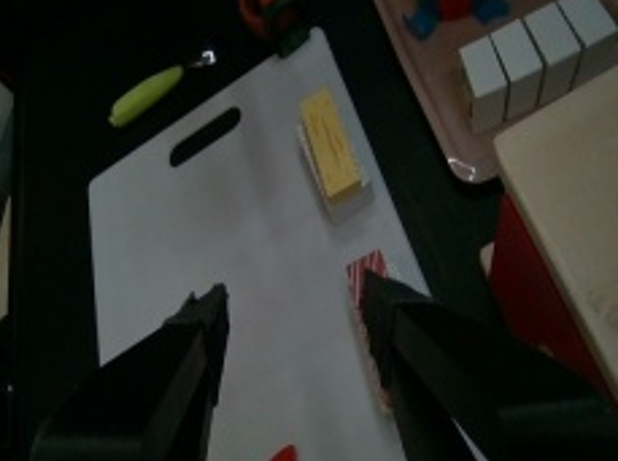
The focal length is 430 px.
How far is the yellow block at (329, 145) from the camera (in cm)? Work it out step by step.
True size: about 2.7 cm
Edge pixels: (311, 152), (347, 139)
Size in pixels = sqrt((347 - 311)^2 + (152 - 139)^2) = 38 px
Distance = focal length * true size / size in pixels = 430 * 2.7 / 38 = 30.6 cm
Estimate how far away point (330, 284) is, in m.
0.318
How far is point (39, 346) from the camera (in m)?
0.407
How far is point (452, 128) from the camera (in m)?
0.323
